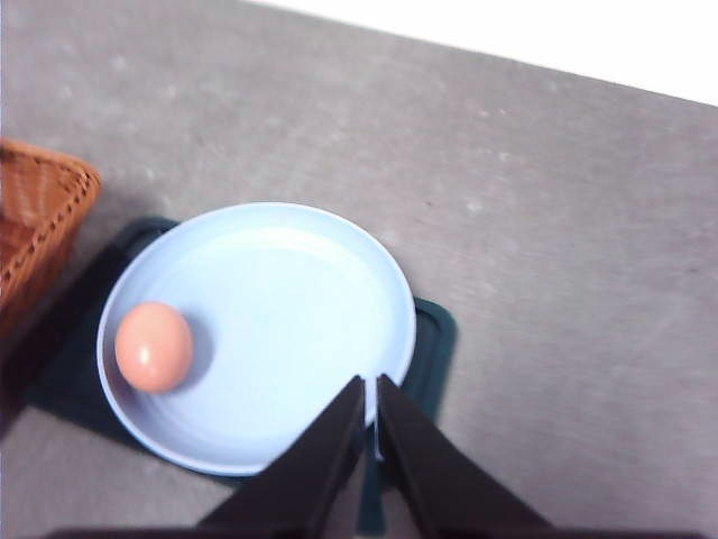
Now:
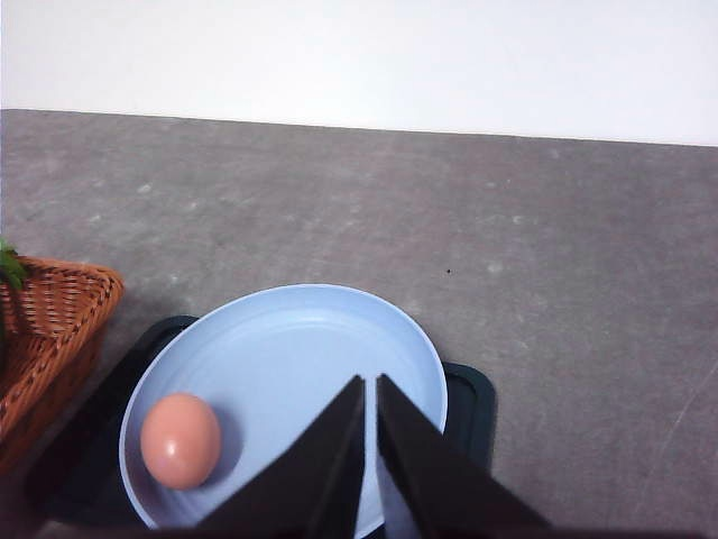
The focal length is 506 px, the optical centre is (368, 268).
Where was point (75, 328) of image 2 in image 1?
[52, 224]
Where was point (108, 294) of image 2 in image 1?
[85, 191]
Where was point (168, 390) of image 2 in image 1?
[145, 295]
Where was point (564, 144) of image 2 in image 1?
[564, 78]
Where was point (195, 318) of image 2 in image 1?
[171, 223]
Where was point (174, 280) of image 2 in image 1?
[150, 175]
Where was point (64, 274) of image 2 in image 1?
[37, 161]
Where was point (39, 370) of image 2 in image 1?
[16, 265]
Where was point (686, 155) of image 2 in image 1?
[678, 109]
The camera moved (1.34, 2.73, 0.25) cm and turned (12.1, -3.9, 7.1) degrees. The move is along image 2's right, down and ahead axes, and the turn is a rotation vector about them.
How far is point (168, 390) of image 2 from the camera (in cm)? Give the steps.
In image 1: (145, 295)
Lens distortion: small
With the camera's turn undone = (145, 295) rotated by (-12.1, 3.9, -7.1) degrees = (189, 429)
Disparity in y = 429 - 390 = 39 px
Pixels from centre = 429 - 268 = 161 px
Depth = (focal length · move down - pixels from centre · move ahead) / disparity = (506 · 2.73 - 161 · 0.25) / 39 = (1381.38 - 40.25) / 39 = 1341.13 / 39 = 34.4 cm
